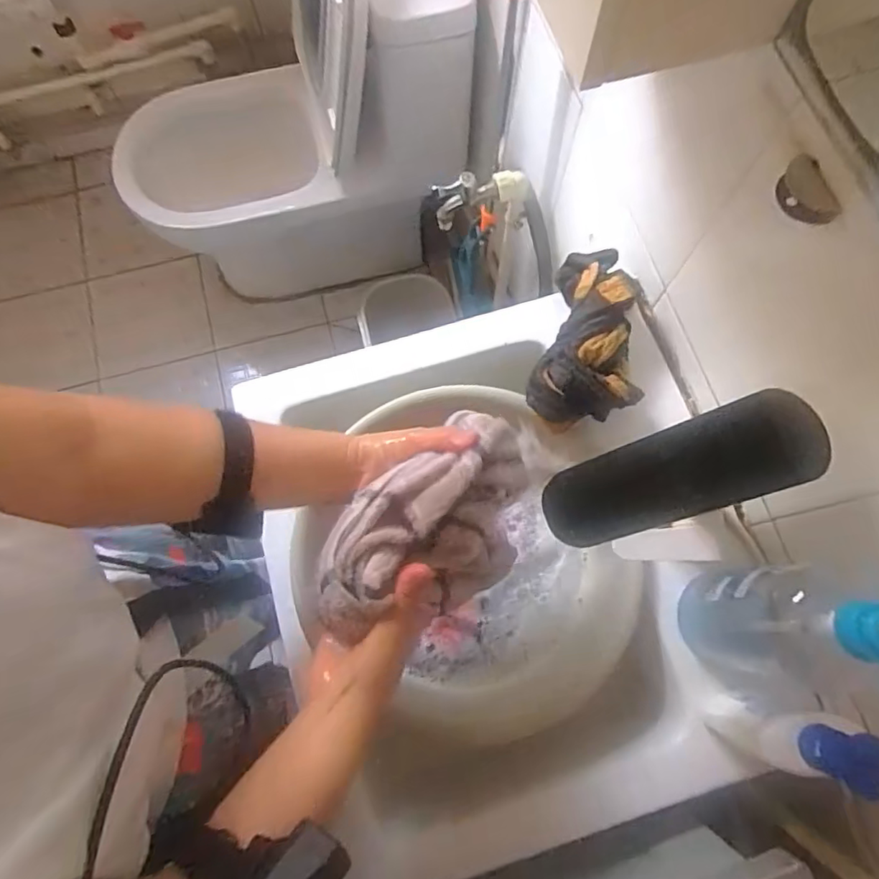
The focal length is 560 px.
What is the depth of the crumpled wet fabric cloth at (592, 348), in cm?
57.9
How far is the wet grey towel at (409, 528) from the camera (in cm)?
42.2
